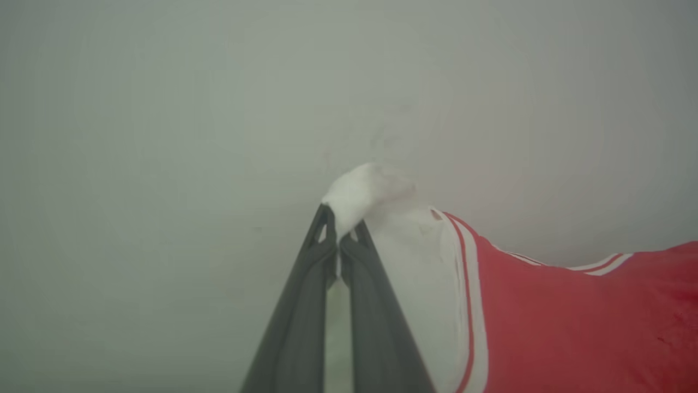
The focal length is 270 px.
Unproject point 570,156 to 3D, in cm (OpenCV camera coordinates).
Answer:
(21.2, -2.9, 24.7)

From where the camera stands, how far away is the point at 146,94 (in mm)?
211

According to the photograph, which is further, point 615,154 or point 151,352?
point 151,352

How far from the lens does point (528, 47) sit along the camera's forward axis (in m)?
0.211

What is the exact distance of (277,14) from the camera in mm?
195

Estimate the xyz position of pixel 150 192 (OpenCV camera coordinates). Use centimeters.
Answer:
(-18.1, 0.5, 24.1)

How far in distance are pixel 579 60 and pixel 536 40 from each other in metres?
0.046

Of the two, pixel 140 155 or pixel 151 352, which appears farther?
pixel 151 352

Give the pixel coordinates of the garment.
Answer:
(572, 322)

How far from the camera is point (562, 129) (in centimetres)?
23.7

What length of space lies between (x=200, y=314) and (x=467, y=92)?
355 millimetres

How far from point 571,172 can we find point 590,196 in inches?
1.58

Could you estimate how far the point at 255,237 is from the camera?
0.862 ft

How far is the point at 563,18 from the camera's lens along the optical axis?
0.683 feet

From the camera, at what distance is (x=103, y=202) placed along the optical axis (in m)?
0.243

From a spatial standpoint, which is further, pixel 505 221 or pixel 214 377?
pixel 214 377

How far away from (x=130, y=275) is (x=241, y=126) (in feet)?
0.681

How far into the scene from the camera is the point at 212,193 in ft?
0.801
